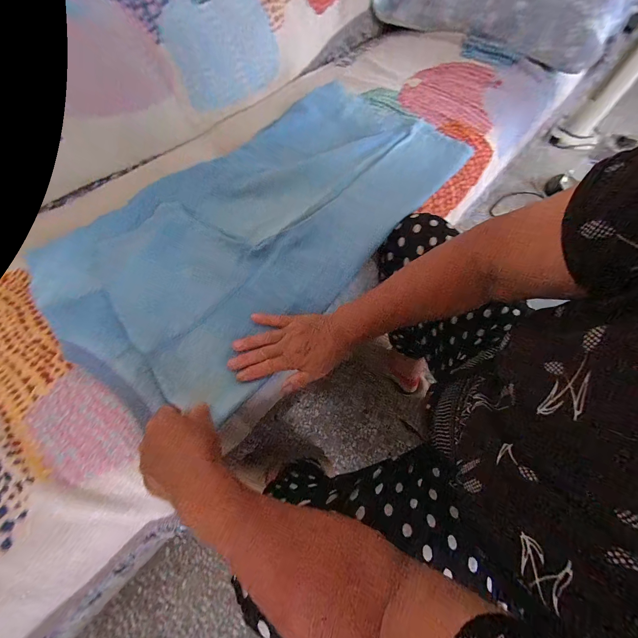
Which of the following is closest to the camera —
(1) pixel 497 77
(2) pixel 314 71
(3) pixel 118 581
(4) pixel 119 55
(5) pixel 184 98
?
(3) pixel 118 581

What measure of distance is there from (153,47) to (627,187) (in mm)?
836

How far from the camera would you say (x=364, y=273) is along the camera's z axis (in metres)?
0.509

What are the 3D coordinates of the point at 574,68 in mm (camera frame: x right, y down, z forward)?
(650, -638, 712)

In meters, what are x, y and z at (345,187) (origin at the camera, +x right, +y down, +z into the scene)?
(0.052, -0.257, 0.545)

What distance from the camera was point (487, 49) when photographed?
0.775 metres

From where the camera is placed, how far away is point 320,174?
0.558 metres

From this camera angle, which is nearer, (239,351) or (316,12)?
(239,351)

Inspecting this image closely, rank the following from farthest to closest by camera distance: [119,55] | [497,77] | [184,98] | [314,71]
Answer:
[314,71] → [497,77] → [184,98] → [119,55]

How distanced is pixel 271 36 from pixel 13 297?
0.824 meters

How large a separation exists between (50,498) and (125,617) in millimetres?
509

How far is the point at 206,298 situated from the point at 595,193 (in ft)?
1.444

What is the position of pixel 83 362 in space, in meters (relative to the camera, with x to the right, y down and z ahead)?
(-0.300, 0.056, 0.356)

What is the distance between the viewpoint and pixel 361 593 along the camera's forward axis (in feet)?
0.707

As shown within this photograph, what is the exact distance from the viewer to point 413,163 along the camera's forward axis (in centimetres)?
59.0

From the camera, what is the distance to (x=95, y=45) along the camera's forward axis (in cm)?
53.7

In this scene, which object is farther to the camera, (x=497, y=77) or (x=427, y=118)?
(x=497, y=77)

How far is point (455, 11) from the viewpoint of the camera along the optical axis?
0.803m

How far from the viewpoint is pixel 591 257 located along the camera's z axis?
0.234 m

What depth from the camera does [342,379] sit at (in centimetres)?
81.5

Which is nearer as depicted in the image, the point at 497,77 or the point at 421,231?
the point at 421,231

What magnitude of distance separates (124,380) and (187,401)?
85mm

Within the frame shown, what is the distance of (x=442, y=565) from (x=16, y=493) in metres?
0.462
